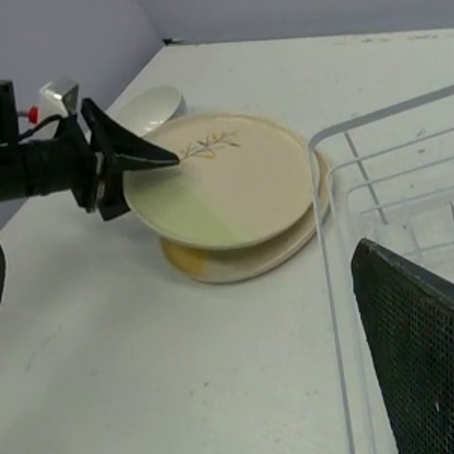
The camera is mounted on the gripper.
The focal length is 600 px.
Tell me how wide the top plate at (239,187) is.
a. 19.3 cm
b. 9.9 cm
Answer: a
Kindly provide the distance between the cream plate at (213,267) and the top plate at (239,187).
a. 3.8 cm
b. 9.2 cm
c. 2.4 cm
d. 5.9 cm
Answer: b
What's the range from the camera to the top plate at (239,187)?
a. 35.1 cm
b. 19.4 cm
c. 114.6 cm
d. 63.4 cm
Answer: d
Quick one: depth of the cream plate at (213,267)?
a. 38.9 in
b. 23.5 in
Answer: b
